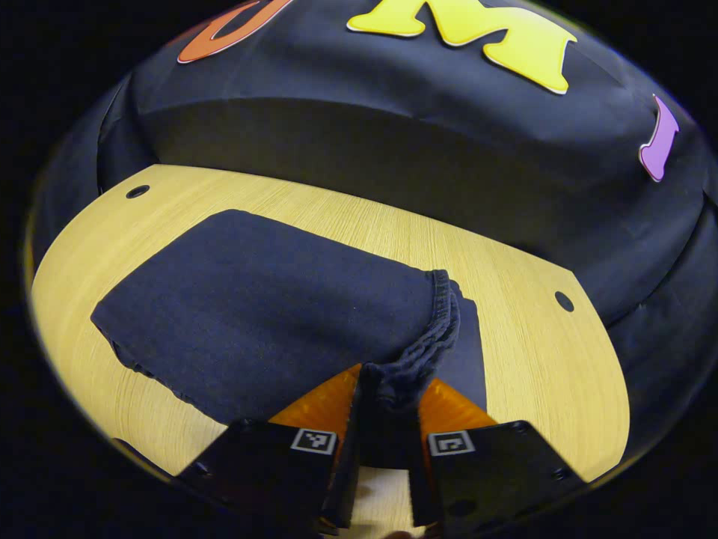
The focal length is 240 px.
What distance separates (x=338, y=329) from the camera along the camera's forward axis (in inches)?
7.70

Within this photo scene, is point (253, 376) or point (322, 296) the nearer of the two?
point (253, 376)

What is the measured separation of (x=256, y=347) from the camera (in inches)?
6.50

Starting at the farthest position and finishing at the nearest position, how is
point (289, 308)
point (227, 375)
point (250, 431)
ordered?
1. point (289, 308)
2. point (227, 375)
3. point (250, 431)

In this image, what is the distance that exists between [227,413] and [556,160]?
0.520m

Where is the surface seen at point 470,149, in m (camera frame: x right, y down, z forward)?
(0.158, -0.206, 0.286)

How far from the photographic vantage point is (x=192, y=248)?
0.221 m

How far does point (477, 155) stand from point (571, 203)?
209mm

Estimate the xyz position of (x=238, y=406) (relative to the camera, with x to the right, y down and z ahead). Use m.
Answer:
(-0.089, 0.106, 0.127)

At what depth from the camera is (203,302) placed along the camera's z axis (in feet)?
0.590

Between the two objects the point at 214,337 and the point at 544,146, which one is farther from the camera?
the point at 544,146

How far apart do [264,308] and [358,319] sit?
0.084m

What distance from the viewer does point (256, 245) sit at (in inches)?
9.72

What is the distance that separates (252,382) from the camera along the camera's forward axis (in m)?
0.143

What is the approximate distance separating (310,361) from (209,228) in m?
0.215

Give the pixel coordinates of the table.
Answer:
(538,352)

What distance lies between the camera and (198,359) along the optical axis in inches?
5.64

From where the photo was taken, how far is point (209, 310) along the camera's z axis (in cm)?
17.6
